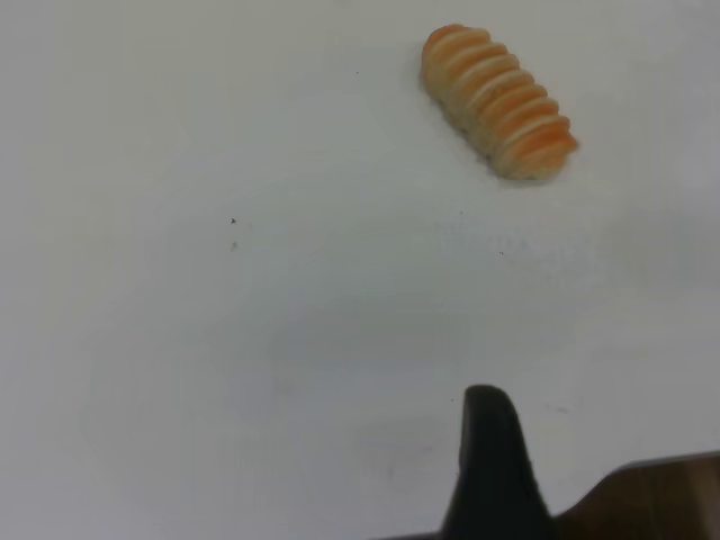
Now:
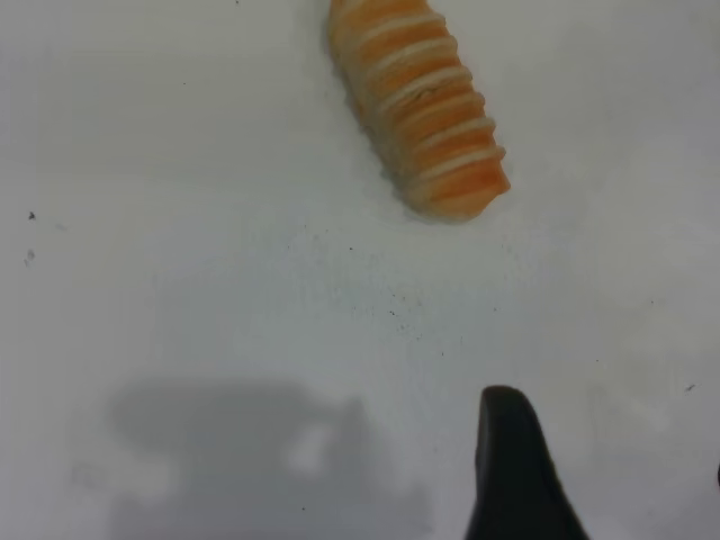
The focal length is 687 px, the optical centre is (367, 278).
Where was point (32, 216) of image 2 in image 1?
[233, 220]
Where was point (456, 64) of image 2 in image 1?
[518, 69]
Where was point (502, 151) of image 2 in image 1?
[566, 118]
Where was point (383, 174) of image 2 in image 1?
[478, 161]
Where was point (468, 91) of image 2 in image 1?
[531, 83]
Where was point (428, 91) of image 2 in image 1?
[499, 87]
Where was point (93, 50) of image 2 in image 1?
[263, 115]
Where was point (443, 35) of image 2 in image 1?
[505, 53]
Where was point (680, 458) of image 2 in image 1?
out of view
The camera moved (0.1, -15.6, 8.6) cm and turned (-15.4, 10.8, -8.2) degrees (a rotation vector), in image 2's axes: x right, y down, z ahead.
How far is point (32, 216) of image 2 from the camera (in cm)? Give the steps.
Match in image 1: (233, 220)
Lens distortion: small
Corrected for the turn = (233, 220) rotated by (15.4, -10.8, 8.2) degrees = (102, -16)
Disparity in y = -16 - 216 = -232 px
Pixels from centre = -16 - 278 = -294 px
Depth = (focal length · move down - pixels from centre · move ahead) / disparity = (687 · (-15.6) - (-294) · 8.6) / (-232) = (-10717.2 - (-2528.4)) / (-232) = -8188.8 / (-232) = 35.3 cm
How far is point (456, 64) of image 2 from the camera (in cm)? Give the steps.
Match in image 1: (518, 69)
Lens distortion: small
Corrected for the turn = (518, 69) rotated by (15.4, -10.8, 8.2) degrees = (441, -128)
Disparity in y = -128 - 64 = -192 px
Pixels from centre = -128 - 278 = -406 px
Depth = (focal length · move down - pixels from centre · move ahead) / disparity = (687 · (-15.6) - (-406) · 8.6) / (-192) = (-10717.2 - (-3491.6)) / (-192) = -7225.6 / (-192) = 37.6 cm
